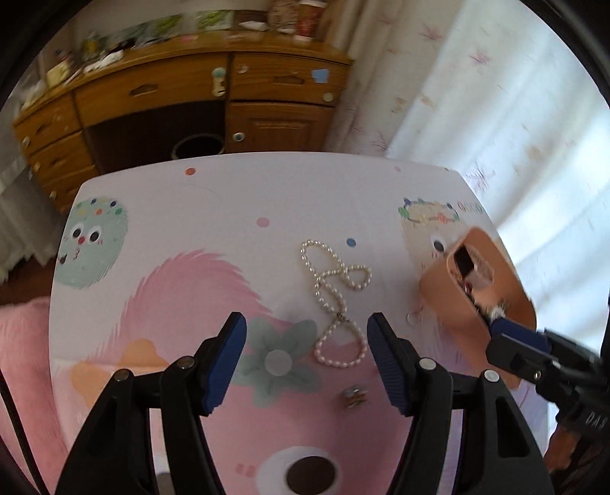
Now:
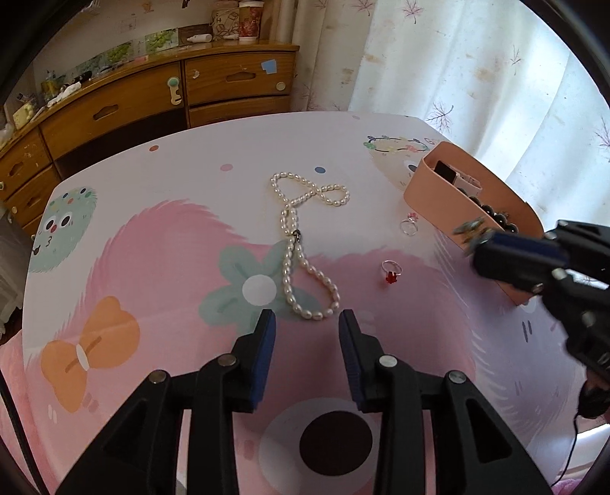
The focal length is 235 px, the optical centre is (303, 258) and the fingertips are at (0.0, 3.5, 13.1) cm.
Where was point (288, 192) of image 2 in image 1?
[315, 263]
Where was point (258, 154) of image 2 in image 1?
[295, 210]
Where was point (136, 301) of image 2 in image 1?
[171, 350]
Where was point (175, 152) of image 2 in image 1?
[213, 184]
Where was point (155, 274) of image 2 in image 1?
[189, 330]
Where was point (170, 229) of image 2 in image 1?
[203, 286]
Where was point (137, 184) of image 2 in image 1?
[171, 217]
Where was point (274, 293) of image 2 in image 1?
[289, 367]
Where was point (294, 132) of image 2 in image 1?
[334, 184]
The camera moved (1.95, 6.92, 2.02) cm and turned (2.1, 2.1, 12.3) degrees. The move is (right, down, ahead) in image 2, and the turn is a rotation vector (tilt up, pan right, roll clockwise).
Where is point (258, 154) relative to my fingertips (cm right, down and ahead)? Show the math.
Match in image 1: (295, 210)
Lens distortion: too large to triangulate
Depth ≈ 21.9 cm
Right of the camera ≈ -4.6 cm
Down from the camera ≈ -10.6 cm
From the fingertips = (right, down, depth) − fingertips = (-4.6, -10.6, 21.9) − (0.0, 3.5, 13.1) = (-4.6, -14.1, 8.8) cm
Between the fingers? no
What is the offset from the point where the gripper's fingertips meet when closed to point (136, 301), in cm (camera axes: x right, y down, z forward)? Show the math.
Match in image 1: (171, 350)
Lens distortion: too large to triangulate
Depth ≈ 12.3 cm
Right of the camera ≈ -10.9 cm
Down from the camera ≈ 2.8 cm
From the fingertips = (right, down, depth) − fingertips = (-10.9, 2.8, 12.3) − (0.0, 3.5, 13.1) = (-10.9, -0.7, -0.8) cm
Between the fingers? no
